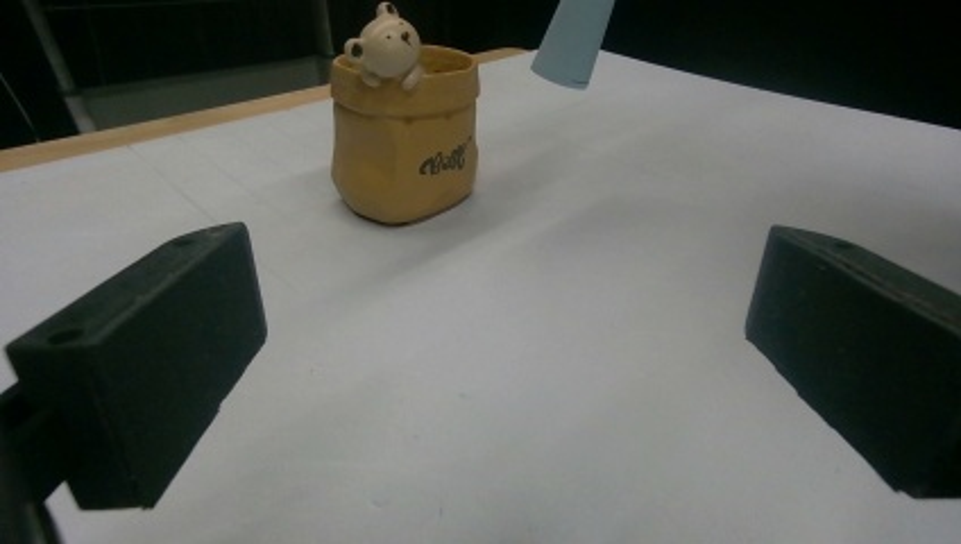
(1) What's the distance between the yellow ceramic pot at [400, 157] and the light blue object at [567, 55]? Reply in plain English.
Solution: 9.4 cm
